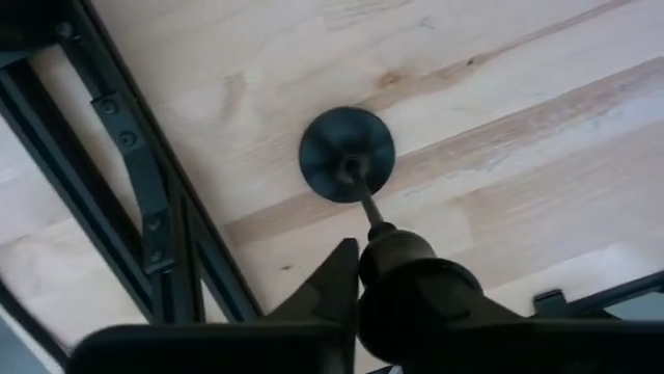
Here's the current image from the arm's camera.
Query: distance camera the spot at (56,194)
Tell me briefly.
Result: The camera is 0.238 meters from the spot at (56,194).
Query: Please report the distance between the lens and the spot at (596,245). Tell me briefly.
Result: 0.275 meters from the camera.
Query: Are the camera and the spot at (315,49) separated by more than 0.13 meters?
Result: Yep.
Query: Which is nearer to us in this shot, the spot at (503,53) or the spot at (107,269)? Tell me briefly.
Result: The spot at (503,53) is nearer the lens.
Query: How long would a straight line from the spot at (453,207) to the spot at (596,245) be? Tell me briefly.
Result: Roughly 0.130 meters.
